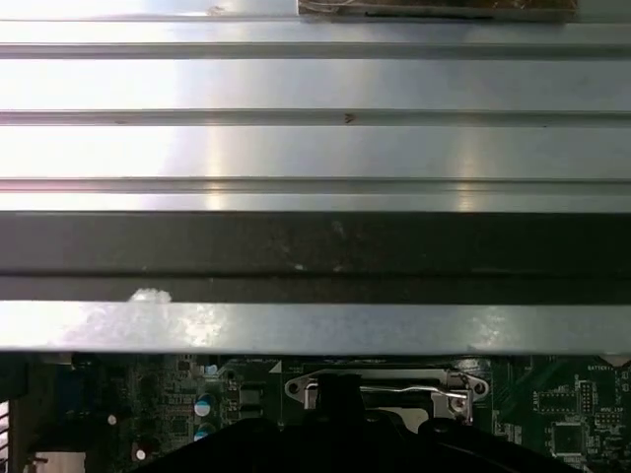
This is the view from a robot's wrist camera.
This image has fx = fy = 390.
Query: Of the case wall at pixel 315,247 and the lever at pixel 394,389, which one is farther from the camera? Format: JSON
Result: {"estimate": "lever"}
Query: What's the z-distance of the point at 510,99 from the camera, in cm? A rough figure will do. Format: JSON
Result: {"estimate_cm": 23}
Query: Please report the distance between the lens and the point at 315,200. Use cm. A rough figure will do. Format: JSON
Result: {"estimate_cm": 23}
